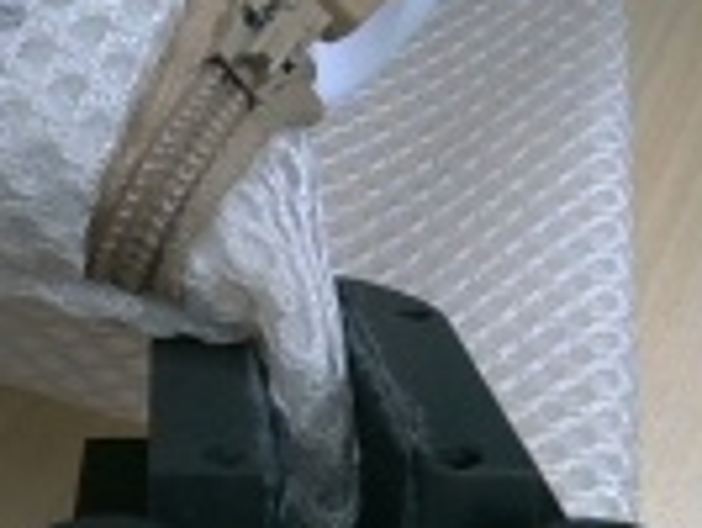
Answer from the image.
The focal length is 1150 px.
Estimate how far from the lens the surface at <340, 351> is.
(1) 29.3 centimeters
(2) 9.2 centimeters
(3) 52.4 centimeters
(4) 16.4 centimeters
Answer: 2
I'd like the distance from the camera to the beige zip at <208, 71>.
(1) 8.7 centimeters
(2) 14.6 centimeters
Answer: 1
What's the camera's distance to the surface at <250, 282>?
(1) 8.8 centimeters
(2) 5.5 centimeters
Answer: 1
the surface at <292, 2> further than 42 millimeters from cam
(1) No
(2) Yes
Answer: 2
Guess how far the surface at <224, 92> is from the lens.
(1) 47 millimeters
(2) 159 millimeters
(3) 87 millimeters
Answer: 3
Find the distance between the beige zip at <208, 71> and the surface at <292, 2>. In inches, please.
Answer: 0.4 inches
